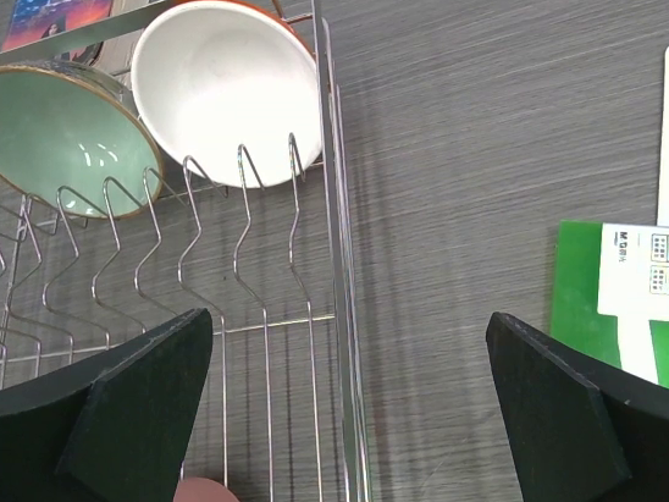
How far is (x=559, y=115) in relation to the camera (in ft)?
1.027

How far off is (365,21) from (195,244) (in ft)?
0.735

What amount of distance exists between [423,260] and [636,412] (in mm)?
243

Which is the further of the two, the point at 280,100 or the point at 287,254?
the point at 287,254

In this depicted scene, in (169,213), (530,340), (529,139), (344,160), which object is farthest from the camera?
(169,213)

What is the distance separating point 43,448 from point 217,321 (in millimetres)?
276

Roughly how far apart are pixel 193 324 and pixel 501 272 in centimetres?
21.3

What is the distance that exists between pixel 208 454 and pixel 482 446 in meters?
0.177

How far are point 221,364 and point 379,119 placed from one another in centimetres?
21.0

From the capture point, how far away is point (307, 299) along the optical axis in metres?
0.326

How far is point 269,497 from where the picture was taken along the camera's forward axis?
0.960ft

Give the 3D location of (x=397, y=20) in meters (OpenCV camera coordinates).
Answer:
(0.050, -0.182, 0.380)

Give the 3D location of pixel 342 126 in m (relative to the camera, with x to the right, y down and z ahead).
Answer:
(0.006, -0.092, 0.357)

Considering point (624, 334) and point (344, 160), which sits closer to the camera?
point (624, 334)

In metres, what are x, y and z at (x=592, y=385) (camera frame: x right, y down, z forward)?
(0.047, 0.024, 0.084)

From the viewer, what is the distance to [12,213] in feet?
1.424

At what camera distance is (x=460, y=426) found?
0.891 feet

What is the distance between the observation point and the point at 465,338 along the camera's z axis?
0.287 m

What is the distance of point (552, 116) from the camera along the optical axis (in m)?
0.315

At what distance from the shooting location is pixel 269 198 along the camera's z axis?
36.4 centimetres

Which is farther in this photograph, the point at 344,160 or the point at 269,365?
the point at 344,160

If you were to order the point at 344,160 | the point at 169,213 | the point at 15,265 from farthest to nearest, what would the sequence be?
the point at 15,265 → the point at 169,213 → the point at 344,160

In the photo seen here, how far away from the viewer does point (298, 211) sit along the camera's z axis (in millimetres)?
348
